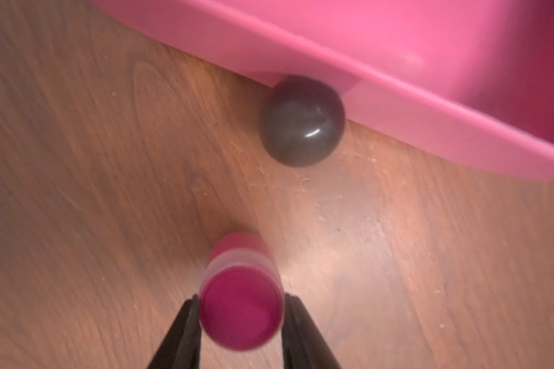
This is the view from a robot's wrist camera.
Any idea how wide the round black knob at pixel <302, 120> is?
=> 3.0 centimeters
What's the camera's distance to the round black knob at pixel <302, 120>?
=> 8.4 centimeters
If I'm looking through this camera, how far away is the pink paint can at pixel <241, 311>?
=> 8.5 centimeters
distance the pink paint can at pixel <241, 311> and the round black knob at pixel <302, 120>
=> 6.4 centimeters
